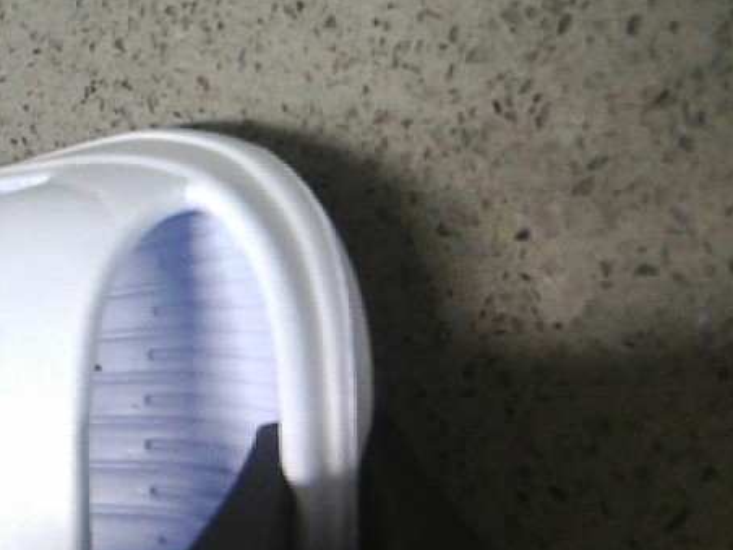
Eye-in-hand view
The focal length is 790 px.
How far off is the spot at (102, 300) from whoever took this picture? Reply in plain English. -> The z-distance from the camera to the spot at (102, 300) is 12.8 cm.
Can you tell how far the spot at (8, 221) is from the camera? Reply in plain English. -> The range from the camera to the spot at (8, 221) is 13.9 cm.
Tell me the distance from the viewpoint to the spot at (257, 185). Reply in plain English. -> The spot at (257, 185) lies at roughly 12.2 cm from the camera.
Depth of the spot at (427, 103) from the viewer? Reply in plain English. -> The picture puts the spot at (427, 103) at a depth of 14.0 cm.
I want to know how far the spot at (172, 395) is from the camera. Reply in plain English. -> The distance from the camera to the spot at (172, 395) is 14.8 cm.
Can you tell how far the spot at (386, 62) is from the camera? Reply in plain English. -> Looking through the camera, the spot at (386, 62) is about 14.4 cm away.
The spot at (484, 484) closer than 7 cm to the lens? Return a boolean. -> False
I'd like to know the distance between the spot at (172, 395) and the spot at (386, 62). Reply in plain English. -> A straight line from the spot at (172, 395) to the spot at (386, 62) would be 7.3 cm long.
